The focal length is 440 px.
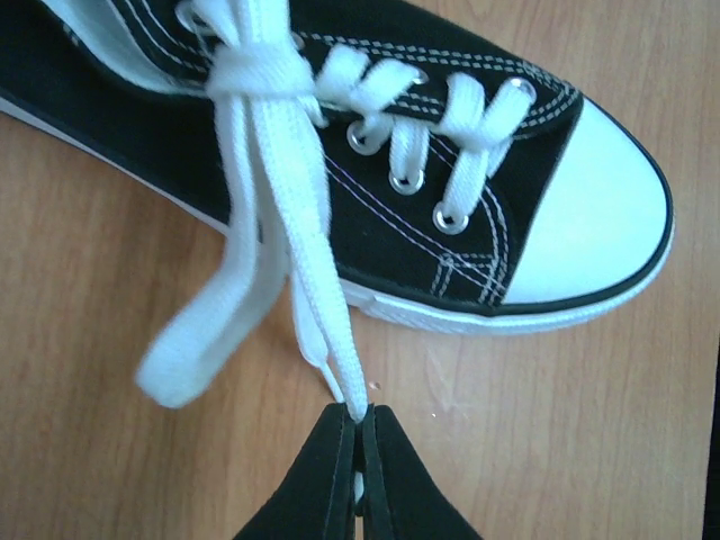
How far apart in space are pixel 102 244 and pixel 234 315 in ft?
0.214

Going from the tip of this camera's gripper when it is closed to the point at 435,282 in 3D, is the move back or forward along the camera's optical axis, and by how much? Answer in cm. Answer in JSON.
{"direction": "forward", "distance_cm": 3.0}

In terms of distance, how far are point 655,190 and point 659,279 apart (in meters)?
0.066

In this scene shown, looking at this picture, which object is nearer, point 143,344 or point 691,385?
point 143,344

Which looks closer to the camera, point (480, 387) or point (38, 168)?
point (38, 168)

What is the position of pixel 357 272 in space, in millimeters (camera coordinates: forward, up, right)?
(124, 0, 0)

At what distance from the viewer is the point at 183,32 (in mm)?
88

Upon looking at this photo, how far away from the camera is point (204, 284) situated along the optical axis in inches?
5.40

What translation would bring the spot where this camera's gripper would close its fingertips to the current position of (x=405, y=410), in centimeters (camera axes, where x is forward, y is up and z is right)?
(5.7, -1.3, 1.7)

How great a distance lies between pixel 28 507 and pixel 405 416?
0.378 ft

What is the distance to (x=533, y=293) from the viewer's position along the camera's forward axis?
5.10 inches

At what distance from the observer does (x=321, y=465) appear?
65 millimetres

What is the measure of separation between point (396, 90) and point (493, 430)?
12.3 cm

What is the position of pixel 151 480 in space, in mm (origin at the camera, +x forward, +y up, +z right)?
(132, -63, -62)

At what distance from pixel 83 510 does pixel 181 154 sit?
0.107m

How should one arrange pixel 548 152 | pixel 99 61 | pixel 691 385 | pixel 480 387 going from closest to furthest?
pixel 99 61 → pixel 548 152 → pixel 480 387 → pixel 691 385

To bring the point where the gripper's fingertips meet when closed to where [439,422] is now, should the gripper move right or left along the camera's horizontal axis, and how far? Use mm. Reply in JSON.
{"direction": "right", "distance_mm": 29}

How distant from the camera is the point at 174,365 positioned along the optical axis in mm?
89

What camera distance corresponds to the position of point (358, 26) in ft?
0.383

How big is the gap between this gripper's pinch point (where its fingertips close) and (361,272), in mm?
45

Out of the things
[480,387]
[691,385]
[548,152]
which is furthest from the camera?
[691,385]

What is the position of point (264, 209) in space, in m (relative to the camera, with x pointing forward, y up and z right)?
(0.086, 0.012, -0.018)

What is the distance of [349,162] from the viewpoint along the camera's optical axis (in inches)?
4.80

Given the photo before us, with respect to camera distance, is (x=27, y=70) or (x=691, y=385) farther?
(x=691, y=385)

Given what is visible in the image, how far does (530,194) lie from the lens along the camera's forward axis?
0.404 feet

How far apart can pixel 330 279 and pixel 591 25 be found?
0.170 m

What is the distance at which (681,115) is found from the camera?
18.6 centimetres
